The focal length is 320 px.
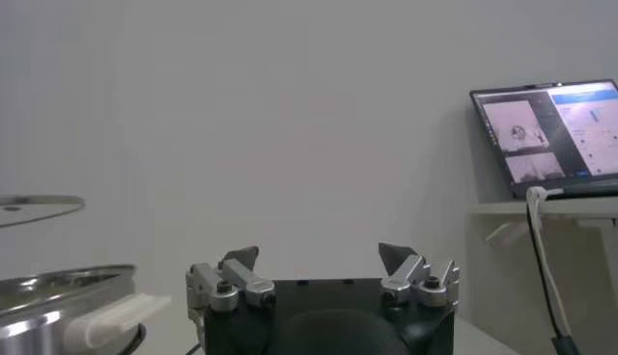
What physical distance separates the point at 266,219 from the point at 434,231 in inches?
13.84

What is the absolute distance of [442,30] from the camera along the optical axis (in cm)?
70.1

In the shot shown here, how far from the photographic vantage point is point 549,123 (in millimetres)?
663

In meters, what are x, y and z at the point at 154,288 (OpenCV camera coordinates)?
(-0.303, 0.204, 0.609)

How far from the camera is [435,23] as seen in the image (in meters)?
0.70

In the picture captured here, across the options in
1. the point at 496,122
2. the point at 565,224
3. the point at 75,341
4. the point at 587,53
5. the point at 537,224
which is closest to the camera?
the point at 75,341

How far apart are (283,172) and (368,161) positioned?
0.18 metres

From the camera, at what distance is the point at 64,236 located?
598 mm

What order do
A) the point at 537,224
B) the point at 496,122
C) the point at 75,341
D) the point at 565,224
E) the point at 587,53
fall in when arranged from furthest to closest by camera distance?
the point at 587,53
the point at 496,122
the point at 565,224
the point at 537,224
the point at 75,341

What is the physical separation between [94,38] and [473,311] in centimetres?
94.8

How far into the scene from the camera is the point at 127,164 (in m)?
0.62

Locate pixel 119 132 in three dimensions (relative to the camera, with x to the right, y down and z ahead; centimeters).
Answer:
(-37.4, -9.8, 61.6)

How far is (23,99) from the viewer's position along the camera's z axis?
60.1cm

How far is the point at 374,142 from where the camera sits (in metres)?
0.67

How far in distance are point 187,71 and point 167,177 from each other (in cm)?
21.4

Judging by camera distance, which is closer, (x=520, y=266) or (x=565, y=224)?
(x=565, y=224)

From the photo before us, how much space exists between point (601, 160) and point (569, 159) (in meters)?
0.07

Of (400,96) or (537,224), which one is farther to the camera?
(400,96)

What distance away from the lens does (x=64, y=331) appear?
24.1cm

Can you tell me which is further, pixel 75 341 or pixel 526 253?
pixel 526 253

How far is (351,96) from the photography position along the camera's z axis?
2.184ft

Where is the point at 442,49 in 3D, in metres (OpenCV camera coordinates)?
(0.291, -0.295, 0.699)

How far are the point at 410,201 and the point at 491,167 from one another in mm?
204
